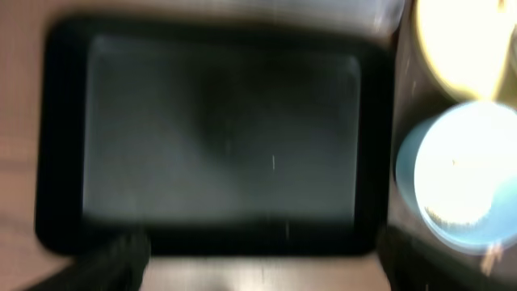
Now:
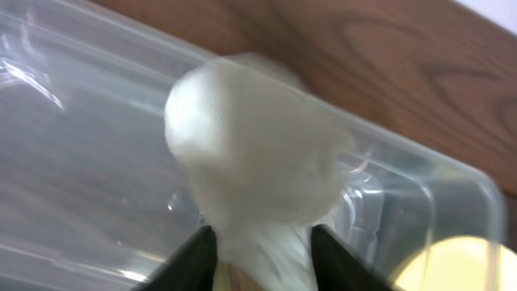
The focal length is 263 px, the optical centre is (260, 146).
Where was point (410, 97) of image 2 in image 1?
out of view
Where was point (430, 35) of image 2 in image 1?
out of view
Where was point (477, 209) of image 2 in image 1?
out of view
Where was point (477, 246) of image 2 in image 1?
out of view
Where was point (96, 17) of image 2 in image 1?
out of view
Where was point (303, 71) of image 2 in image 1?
out of view
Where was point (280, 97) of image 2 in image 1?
out of view
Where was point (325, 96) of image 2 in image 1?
out of view
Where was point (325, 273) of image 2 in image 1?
on the gripper
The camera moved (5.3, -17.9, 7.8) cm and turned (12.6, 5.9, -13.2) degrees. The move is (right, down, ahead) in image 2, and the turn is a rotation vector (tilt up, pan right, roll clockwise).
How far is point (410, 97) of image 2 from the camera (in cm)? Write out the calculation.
In image 1: out of view, so can't triangulate
Depth by eye ≈ 25.5 cm
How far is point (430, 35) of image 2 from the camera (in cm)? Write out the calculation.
In image 1: out of view, so can't triangulate
Depth by eye ≈ 27.3 cm
